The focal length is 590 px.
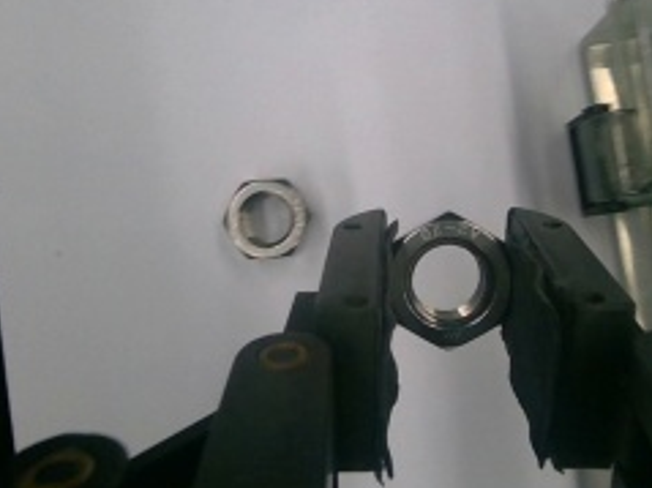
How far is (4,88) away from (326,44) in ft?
0.302

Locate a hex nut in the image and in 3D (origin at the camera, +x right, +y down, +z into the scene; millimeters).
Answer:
[446,276], at (35, 9, 168)

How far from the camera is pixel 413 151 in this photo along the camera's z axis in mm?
168

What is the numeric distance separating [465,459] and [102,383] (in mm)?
105

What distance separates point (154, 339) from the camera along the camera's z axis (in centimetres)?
17.5

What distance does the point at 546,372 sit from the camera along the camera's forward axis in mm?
76

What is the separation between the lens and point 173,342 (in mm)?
175

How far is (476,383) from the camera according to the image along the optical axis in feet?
0.550

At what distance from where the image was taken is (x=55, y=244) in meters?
0.177

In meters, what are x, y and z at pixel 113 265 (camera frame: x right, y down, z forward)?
(-0.059, 0.006, 0.175)

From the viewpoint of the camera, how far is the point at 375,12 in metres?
0.168

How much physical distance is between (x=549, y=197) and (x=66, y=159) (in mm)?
138

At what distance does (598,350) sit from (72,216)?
0.150 meters

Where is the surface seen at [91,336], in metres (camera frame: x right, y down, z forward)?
(-0.065, 0.026, 0.176)

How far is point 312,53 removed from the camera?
169 mm
